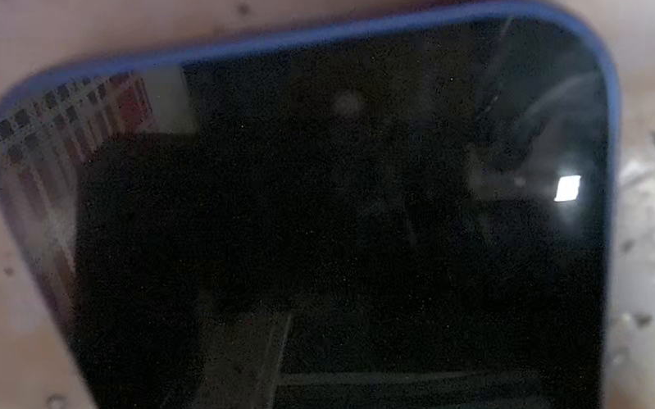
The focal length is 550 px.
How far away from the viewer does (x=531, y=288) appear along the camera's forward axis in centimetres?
7.3

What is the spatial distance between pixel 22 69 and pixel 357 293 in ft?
0.164

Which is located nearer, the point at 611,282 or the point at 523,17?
the point at 523,17

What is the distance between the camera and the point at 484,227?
0.229 feet

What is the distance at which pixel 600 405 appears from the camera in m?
0.081

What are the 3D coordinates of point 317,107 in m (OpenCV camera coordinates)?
(-0.001, -0.011, 0.065)

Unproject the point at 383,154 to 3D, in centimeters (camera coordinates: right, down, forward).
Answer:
(0.7, -0.6, 6.7)

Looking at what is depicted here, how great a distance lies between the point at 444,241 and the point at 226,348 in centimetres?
3.4

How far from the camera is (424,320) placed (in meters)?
0.077

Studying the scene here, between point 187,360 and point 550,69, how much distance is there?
61mm

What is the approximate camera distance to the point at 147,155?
70 millimetres

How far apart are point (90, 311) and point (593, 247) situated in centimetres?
6.9

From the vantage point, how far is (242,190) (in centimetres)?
7.1

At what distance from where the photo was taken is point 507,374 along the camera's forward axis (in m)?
0.080

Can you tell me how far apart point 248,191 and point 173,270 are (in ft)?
0.052

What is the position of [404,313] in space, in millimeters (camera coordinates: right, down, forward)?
(11, 14, 76)

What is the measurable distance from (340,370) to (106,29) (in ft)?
0.173

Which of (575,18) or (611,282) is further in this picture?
(611,282)

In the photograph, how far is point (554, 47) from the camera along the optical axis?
59 mm

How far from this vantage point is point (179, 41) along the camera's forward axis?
0.068 meters
